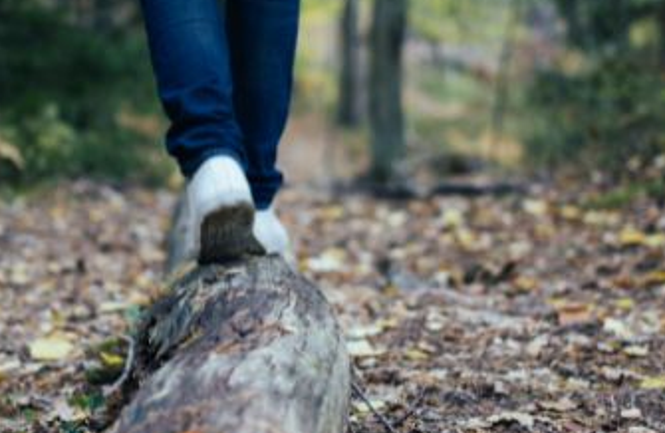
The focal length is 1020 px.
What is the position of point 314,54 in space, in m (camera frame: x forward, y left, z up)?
(24.97, 0.45, 3.98)

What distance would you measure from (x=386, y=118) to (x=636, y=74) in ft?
7.88

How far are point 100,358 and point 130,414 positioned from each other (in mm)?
1245

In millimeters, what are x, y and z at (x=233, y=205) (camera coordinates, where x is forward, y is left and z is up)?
(2319, 228, 25)

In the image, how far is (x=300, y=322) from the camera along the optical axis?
7.25ft

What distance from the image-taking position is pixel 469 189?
23.1ft

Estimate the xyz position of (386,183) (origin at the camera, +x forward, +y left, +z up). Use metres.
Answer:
(7.98, -0.41, 0.26)

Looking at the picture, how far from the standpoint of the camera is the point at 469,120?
17236 millimetres

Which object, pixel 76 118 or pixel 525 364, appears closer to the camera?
pixel 525 364

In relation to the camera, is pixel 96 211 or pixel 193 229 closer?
pixel 193 229

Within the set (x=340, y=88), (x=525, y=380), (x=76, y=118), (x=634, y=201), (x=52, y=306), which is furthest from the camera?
(x=340, y=88)

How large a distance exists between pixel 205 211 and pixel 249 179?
403 mm

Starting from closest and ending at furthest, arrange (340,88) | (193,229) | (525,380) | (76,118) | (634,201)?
(193,229)
(525,380)
(634,201)
(76,118)
(340,88)

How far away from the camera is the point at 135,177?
7809 millimetres

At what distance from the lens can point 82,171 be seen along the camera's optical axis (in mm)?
7504

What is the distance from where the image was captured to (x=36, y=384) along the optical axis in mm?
2996

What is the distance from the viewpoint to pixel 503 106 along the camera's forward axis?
485 inches

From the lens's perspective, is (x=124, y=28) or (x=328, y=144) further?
(x=328, y=144)

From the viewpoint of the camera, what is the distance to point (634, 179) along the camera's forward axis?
20.8ft

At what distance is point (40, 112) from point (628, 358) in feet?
17.6

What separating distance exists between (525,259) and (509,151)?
7899 mm

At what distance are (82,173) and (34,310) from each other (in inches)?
141

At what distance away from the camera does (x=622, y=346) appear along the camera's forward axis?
3.29 metres
